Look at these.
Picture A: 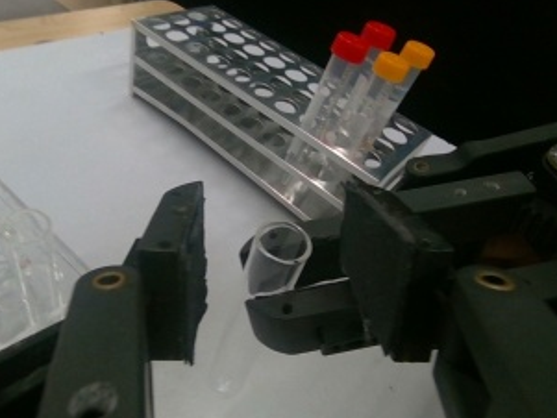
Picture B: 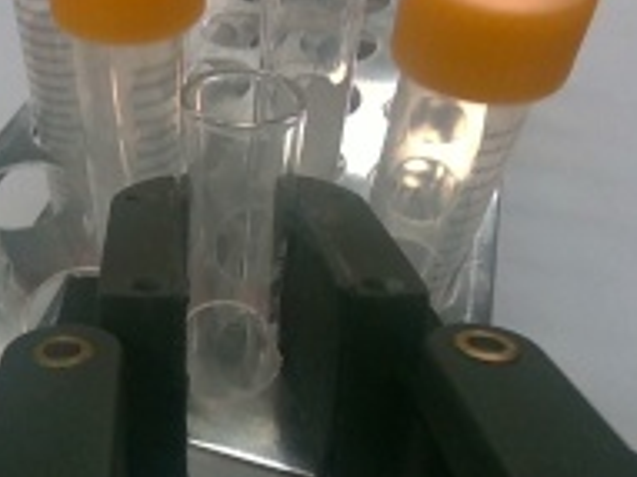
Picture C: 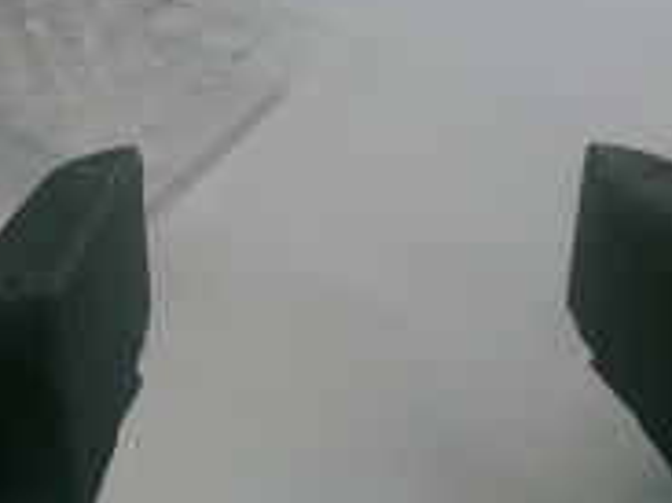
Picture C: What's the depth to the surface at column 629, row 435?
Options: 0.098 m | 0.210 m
0.210 m
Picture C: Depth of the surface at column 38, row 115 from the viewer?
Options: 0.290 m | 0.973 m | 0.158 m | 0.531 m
0.290 m
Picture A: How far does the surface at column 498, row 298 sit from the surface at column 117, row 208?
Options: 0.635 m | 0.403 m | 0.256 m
0.256 m
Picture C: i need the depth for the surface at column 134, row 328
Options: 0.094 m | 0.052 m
0.094 m
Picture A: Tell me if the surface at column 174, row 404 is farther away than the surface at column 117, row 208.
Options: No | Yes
No
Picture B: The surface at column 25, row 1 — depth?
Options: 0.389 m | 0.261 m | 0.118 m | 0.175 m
0.118 m
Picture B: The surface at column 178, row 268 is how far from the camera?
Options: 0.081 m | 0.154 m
0.081 m
